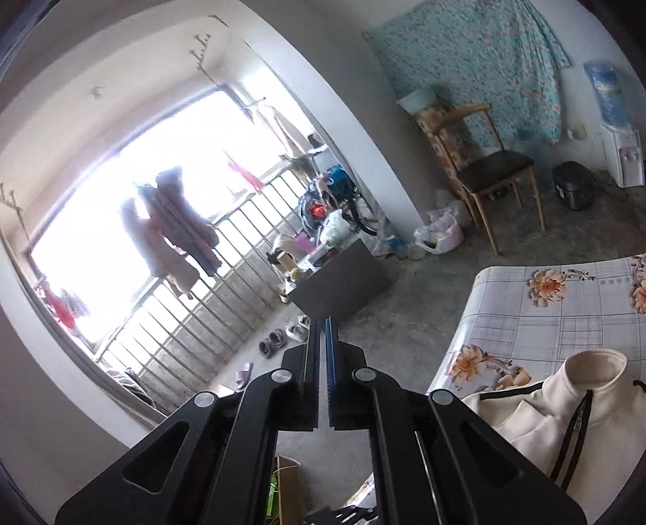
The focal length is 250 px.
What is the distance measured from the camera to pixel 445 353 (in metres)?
0.930

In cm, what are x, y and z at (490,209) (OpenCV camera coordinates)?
(117.7, -40.1, 139.4)

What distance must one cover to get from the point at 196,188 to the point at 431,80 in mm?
2266

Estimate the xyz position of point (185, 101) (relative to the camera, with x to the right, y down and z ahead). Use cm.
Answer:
(-150.1, -184.5, 200.9)

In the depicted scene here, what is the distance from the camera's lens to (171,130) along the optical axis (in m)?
1.969

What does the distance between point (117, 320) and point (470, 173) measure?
116.95 inches

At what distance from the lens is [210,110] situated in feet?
7.177

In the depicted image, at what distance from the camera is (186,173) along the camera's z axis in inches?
82.58

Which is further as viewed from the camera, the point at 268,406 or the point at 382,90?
the point at 382,90

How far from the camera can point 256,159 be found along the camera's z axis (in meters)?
2.502

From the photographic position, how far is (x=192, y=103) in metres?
2.060

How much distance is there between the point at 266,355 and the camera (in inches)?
72.24

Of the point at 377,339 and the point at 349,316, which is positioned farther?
the point at 349,316

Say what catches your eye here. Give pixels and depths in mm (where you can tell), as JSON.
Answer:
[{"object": "window", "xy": [121, 194]}, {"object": "chair", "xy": [493, 162], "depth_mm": 1010}]

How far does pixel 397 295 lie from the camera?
144.2cm

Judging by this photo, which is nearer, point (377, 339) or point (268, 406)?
point (268, 406)

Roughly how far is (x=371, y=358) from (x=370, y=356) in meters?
0.014

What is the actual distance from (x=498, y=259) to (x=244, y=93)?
9.871 ft
